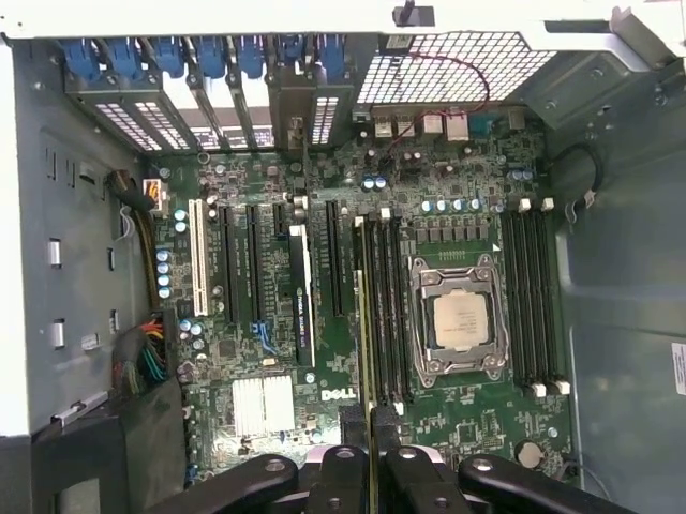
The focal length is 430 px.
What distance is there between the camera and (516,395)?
1.133 ft

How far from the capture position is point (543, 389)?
0.329m

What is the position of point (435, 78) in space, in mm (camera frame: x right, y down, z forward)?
(60, -119, 272)

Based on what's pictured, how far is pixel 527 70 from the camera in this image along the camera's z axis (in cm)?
27.0

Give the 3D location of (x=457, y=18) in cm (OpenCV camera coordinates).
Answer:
(5.3, -11.3, 19.4)

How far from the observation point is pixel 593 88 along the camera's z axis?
0.832 feet

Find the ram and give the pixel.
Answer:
[364,343]

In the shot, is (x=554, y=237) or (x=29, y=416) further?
(x=554, y=237)

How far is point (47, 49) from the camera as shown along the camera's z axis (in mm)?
200

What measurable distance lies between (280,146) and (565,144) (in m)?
0.223

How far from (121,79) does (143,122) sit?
1.82 inches

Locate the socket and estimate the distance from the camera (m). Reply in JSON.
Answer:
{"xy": [460, 319], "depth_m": 0.336}

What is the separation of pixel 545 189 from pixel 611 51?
14.9 cm

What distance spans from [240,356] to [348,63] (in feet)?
0.718

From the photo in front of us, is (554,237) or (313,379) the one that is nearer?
(313,379)

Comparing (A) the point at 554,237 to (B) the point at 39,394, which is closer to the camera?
(B) the point at 39,394

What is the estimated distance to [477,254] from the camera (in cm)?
34.7

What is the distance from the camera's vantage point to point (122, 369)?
24.7 cm

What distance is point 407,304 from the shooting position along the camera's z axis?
34.0cm
